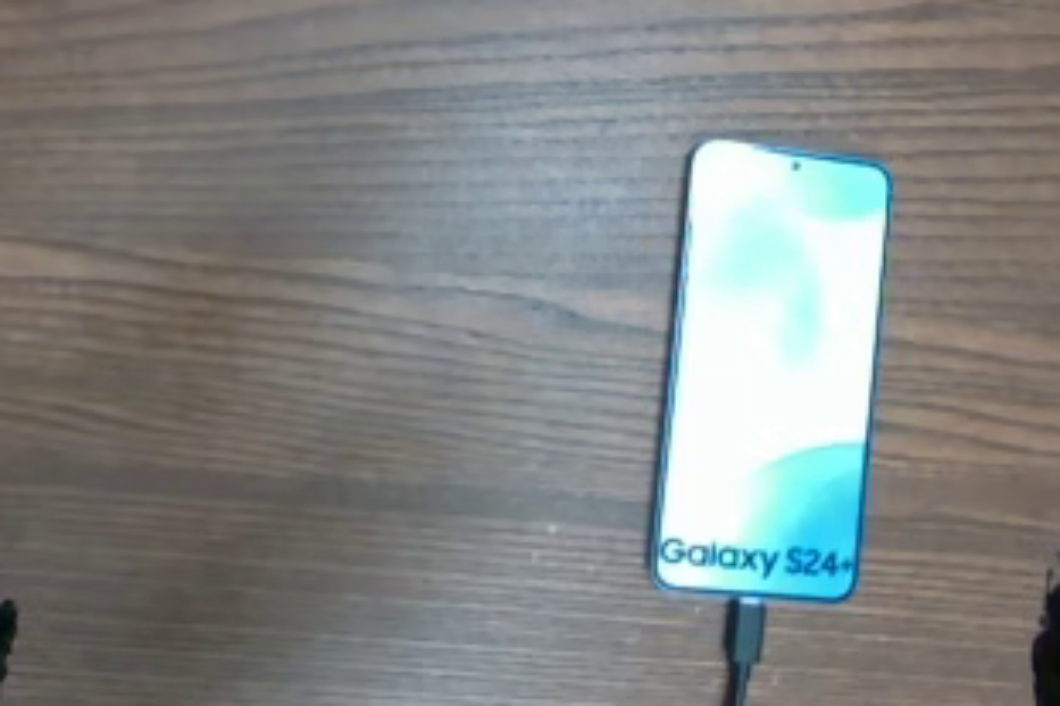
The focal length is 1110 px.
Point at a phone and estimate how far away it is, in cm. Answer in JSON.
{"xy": [785, 206], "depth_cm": 40.0}
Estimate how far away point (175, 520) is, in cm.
37.2
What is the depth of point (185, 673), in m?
0.369
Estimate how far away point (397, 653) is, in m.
0.379
